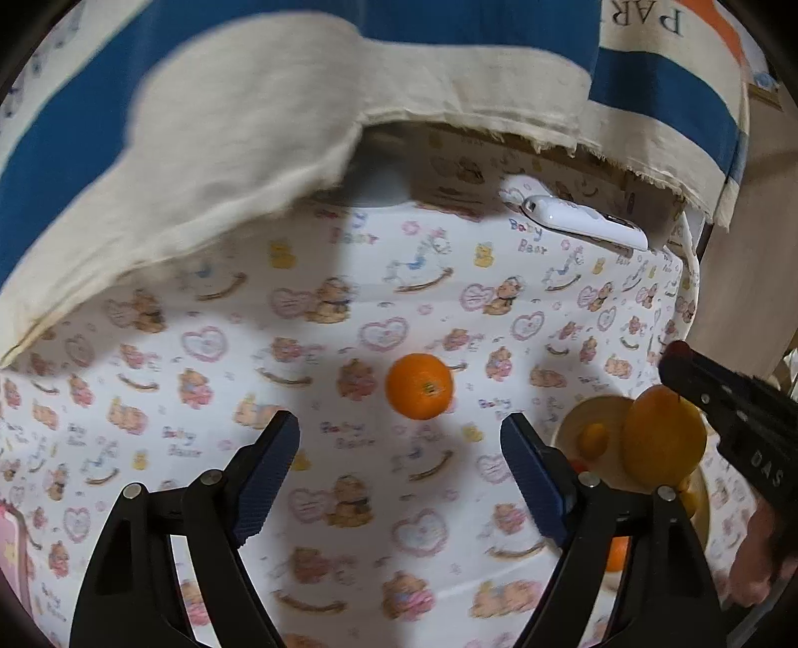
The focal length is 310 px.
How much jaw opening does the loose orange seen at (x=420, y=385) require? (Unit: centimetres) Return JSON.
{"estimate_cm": 5.0}
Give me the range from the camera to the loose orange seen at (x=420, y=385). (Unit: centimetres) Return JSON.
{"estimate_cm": 21.2}
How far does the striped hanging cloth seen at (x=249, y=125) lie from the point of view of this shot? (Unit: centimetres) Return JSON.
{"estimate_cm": 4.7}
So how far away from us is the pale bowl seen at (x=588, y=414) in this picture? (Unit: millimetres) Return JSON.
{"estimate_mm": 220}
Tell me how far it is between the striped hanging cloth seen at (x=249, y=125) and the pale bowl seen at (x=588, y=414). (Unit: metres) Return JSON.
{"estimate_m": 0.284}
